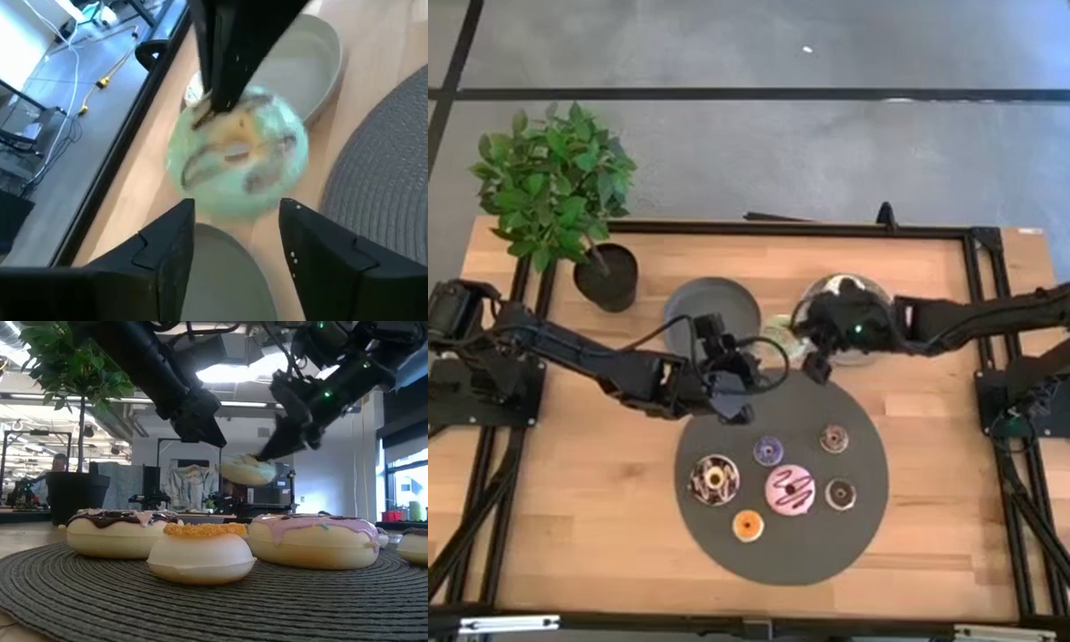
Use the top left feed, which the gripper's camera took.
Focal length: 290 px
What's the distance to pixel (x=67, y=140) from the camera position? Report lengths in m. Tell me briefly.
Close to 2.79 m.
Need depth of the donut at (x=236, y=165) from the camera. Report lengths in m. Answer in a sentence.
The depth is 0.15 m.
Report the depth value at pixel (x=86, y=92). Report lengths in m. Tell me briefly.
Depth: 3.16 m.
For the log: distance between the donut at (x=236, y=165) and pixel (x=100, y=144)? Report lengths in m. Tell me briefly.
About 2.44 m apart.
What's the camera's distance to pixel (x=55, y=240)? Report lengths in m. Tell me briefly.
Approximately 2.01 m.
